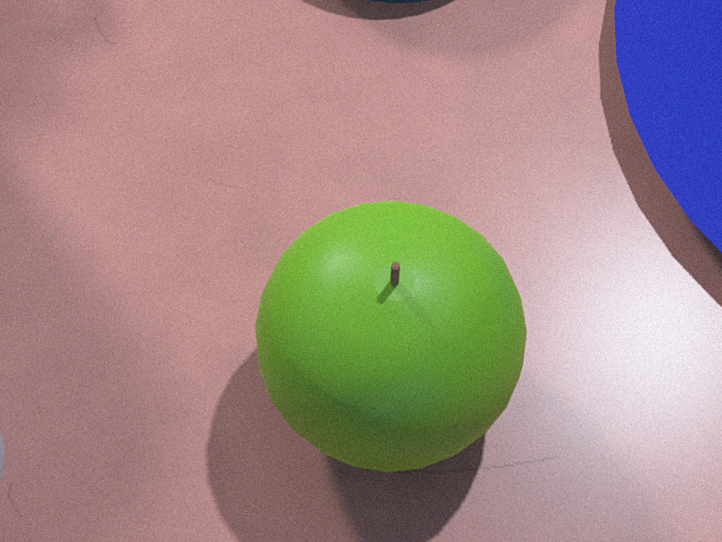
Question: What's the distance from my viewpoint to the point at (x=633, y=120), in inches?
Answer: 20.5 in or so.

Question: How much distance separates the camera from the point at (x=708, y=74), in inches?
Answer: Roughly 21.0 in.

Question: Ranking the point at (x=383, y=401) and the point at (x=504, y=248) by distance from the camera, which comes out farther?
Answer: I'd go with the point at (x=504, y=248).

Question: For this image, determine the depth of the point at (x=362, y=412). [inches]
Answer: 16.9 in, roughly.

